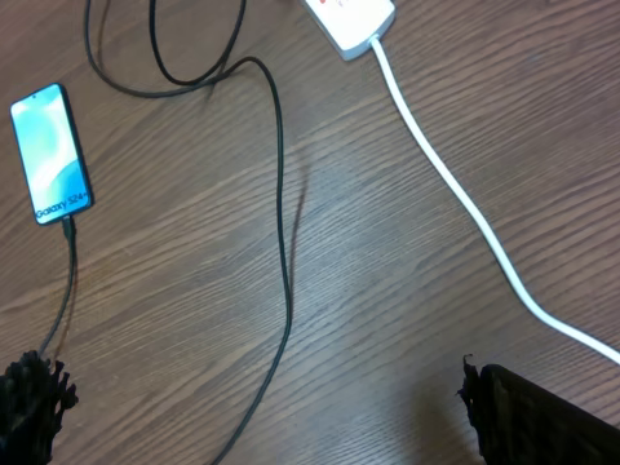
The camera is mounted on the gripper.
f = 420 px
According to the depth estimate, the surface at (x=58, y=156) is 45.8 centimetres from the camera.
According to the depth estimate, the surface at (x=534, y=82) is 40.3 centimetres from the camera.
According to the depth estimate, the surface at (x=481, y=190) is 40.1 centimetres from the camera.
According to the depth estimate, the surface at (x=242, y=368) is 41.8 centimetres from the camera.
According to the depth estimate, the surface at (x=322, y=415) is 40.4 centimetres from the camera.
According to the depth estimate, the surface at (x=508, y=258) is 39.0 centimetres from the camera.
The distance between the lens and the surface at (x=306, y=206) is 42.3 centimetres.
